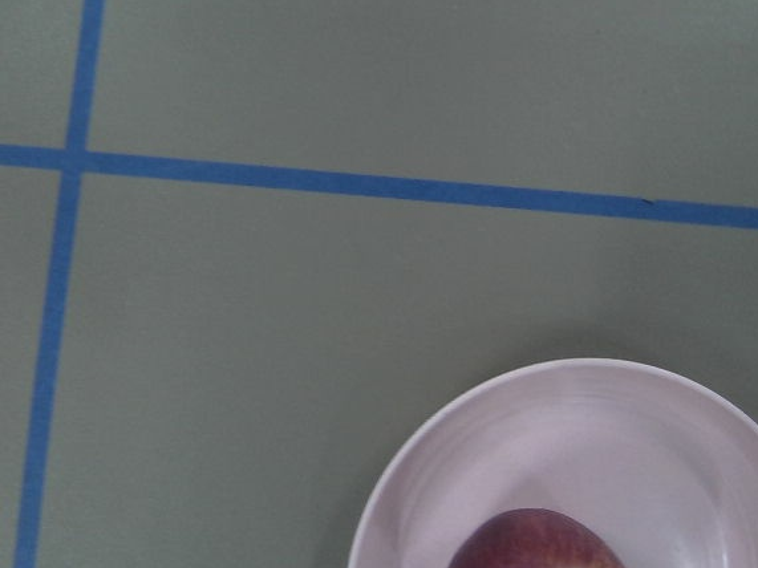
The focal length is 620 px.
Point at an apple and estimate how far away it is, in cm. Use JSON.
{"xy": [532, 555], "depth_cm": 21.7}
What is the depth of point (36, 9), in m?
0.290
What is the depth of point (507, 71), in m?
0.287
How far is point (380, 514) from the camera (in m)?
0.259
